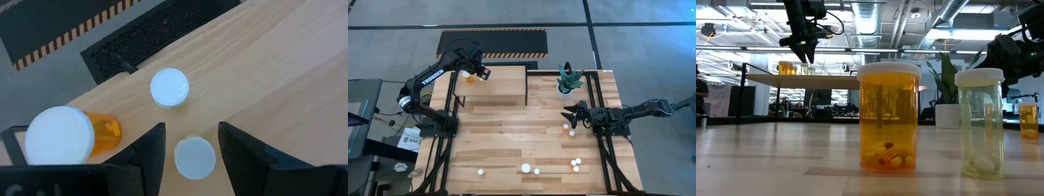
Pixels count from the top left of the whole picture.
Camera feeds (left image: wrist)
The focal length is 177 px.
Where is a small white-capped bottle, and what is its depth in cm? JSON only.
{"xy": [170, 86], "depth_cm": 11.9}
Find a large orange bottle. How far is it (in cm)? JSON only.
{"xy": [71, 135], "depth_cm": 11.6}
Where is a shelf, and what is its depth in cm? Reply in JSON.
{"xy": [283, 71], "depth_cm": 17.5}
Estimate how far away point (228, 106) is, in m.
0.176
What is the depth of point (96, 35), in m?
1.249
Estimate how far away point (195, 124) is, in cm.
17.6
